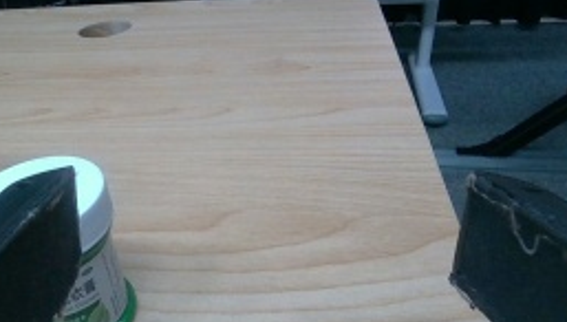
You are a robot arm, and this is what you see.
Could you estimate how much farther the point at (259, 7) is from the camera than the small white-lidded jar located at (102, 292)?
32.2 centimeters

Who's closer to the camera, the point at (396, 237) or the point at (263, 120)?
the point at (396, 237)

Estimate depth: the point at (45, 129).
27.3 centimeters

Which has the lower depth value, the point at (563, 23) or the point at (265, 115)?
the point at (265, 115)

